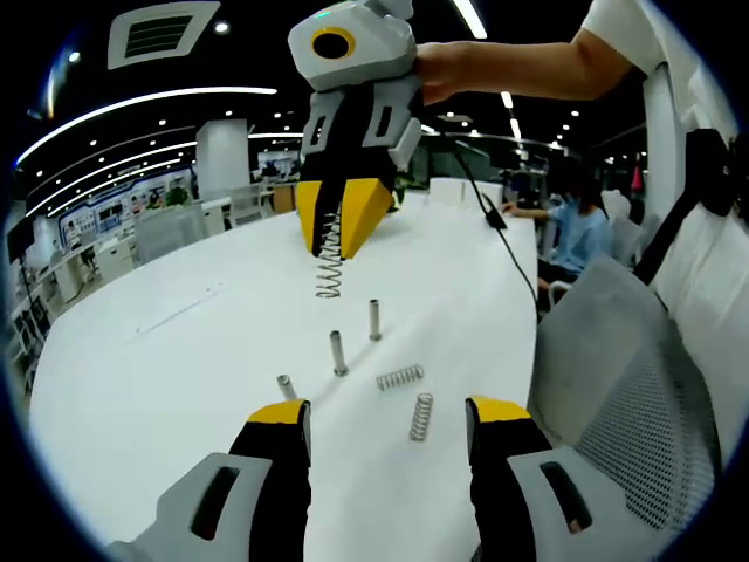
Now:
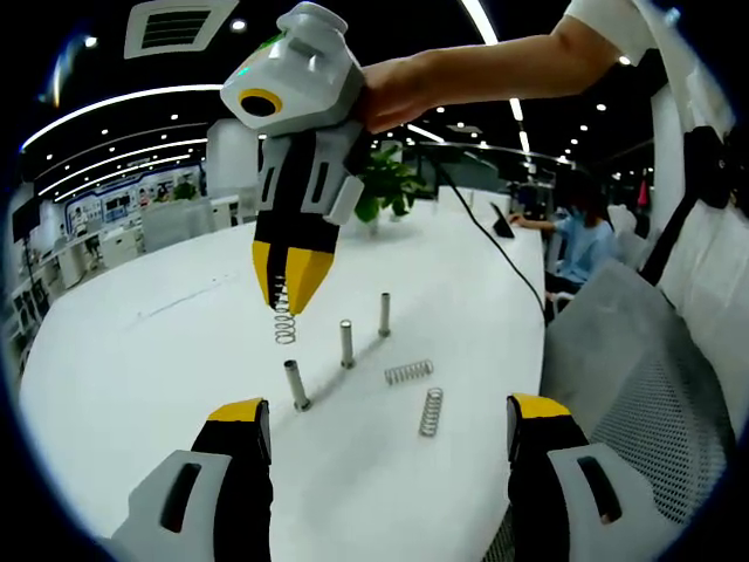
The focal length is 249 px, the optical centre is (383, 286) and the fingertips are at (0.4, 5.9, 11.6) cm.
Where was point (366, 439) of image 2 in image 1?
[360, 445]
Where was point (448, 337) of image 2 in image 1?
[439, 339]
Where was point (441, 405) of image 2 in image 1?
[431, 410]
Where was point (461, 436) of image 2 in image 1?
[450, 440]
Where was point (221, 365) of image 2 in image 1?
[221, 378]
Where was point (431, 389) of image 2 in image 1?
[421, 394]
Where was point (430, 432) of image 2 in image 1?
[420, 437]
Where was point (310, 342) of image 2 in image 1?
[303, 353]
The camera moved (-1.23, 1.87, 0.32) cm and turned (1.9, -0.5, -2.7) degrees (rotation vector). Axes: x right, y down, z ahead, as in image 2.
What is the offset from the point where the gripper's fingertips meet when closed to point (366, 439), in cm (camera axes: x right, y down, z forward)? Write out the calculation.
Match in image 1: (360, 445)
Lens distortion: too large to triangulate
Depth by eye ≈ 18.7 cm
Right of the camera ≈ -1.5 cm
Down from the camera ≈ 13.3 cm
From the fingertips = (right, down, depth) - fingertips = (-1.5, 13.3, 18.7) - (0.4, 5.9, 11.6) = (-1.9, 7.4, 7.1) cm
Between the fingers? no
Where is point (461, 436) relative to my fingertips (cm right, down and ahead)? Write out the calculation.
Match in image 1: (450, 440)
Lens distortion: too large to triangulate
Depth by eye ≈ 19.0 cm
Right of the camera ≈ 7.1 cm
Down from the camera ≈ 13.7 cm
From the fingertips = (right, down, depth) - fingertips = (7.1, 13.7, 19.0) - (0.4, 5.9, 11.6) = (6.7, 7.8, 7.4) cm
Between the fingers? no
